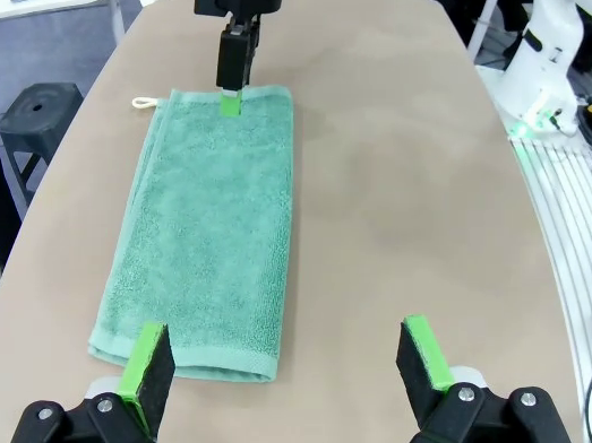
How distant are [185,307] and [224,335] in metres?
0.047

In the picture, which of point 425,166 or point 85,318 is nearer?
point 85,318

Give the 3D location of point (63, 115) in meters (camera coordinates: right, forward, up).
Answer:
(-0.752, 1.157, 0.343)

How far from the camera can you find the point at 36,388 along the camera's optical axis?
291 mm

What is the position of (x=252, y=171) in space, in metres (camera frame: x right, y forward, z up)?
(-0.046, 0.441, 0.054)

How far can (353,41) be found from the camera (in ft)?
2.062

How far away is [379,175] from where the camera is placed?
46.2 centimetres

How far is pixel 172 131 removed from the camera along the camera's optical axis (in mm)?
473

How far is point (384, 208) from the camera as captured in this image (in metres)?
0.435

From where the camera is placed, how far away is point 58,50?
6.763ft

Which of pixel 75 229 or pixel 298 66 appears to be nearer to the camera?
pixel 75 229

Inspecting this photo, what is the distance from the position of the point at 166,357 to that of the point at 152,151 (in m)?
0.374

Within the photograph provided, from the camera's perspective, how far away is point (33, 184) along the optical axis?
55.72 inches

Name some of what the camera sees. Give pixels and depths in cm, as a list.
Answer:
- side table [8, 2]: 72.5 cm

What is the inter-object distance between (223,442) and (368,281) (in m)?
0.196

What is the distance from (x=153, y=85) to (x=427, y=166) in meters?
0.383

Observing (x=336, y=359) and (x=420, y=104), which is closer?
(x=336, y=359)

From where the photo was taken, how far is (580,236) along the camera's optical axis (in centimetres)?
61.7
